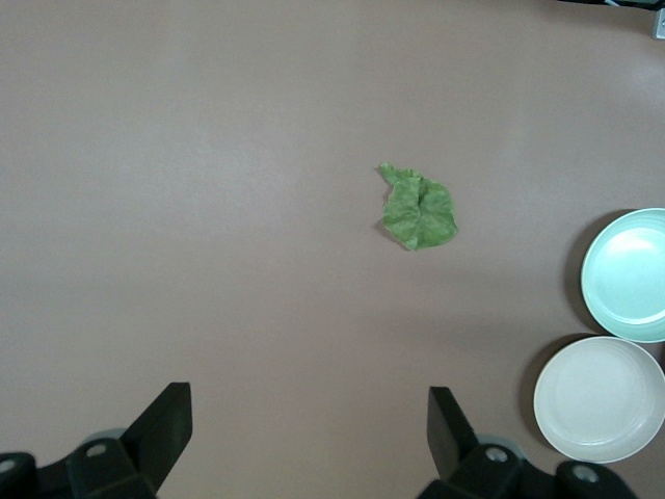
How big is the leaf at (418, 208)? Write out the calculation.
Physical size ≈ 11.2 cm
Edge pixels: (416, 172), (421, 247)
Size in the image = √((421 − 416)² + (247 − 172)²) = 75 px
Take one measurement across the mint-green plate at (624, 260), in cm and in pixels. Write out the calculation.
Physical size ≈ 18.0 cm
Edge pixels: (622, 216), (622, 337)
Size in the image = 337 − 216 = 121 px
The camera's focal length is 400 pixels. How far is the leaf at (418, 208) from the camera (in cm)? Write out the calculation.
Distance = focal length × physical size ÷ size in the image = 400 × 11.2 ÷ 75 = 59.7 cm
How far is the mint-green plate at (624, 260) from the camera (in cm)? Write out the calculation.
Distance = focal length × physical size ÷ size in the image = 400 × 18.0 ÷ 121 = 59.5 cm
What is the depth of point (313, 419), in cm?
62.0
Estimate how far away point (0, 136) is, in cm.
59.5
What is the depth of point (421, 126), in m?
0.591
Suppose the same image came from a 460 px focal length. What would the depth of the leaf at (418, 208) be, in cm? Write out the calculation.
Distance = focal length × physical size ÷ size in the image = 460 × 11.2 ÷ 75 = 68.7 cm
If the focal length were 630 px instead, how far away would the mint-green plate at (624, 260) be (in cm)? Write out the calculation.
Distance = focal length × physical size ÷ size in the image = 630 × 18.0 ÷ 121 = 93.7 cm
